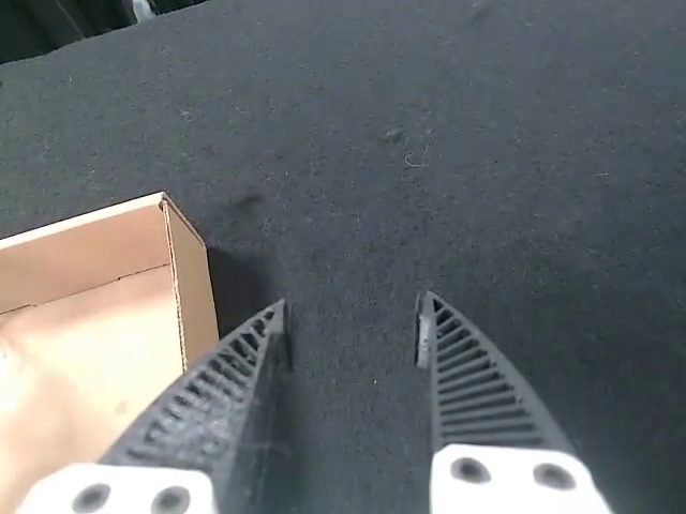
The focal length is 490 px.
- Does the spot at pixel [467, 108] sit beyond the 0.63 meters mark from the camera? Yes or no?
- no
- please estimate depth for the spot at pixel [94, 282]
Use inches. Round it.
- 10 inches
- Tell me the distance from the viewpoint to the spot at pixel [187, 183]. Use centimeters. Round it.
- 28 centimeters
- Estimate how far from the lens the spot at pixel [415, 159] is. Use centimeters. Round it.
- 27 centimeters
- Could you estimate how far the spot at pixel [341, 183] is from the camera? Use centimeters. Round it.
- 27 centimeters
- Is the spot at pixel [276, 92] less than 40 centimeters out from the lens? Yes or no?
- yes
